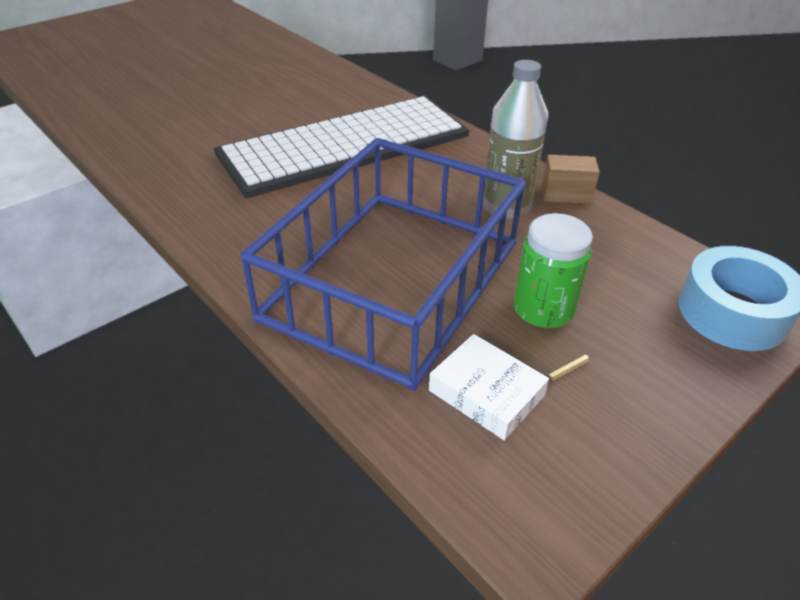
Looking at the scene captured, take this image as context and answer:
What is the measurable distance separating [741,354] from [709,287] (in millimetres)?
77

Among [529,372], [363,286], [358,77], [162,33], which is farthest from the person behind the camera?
[162,33]

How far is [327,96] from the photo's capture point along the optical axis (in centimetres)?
110.3

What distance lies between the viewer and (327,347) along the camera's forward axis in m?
0.67

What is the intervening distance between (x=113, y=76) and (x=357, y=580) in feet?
3.27

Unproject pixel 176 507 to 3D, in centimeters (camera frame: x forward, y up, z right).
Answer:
(129.5, -41.0, -44.1)

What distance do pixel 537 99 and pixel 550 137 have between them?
5.646ft

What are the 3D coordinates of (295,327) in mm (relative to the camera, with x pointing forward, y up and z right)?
(702, -29, -112)

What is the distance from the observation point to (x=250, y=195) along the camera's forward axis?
0.88 m

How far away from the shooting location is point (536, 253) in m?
0.65

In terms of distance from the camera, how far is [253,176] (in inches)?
34.93

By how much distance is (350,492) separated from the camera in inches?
52.14

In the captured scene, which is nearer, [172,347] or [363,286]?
[363,286]

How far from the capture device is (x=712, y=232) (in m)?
1.98

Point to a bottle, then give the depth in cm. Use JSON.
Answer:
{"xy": [516, 138], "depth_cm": 77.5}

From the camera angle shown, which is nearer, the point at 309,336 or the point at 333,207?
the point at 309,336

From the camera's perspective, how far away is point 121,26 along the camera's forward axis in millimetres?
1319

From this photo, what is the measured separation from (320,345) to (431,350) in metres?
0.11
